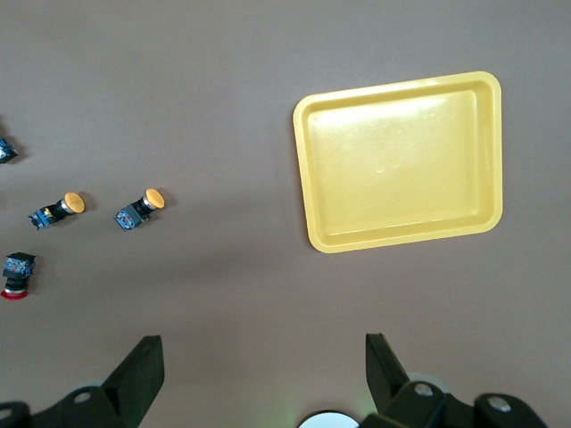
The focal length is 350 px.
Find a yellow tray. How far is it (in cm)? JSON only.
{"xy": [401, 158], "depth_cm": 58.9}
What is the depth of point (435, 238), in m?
0.591
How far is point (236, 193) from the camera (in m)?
0.601
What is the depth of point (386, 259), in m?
0.627
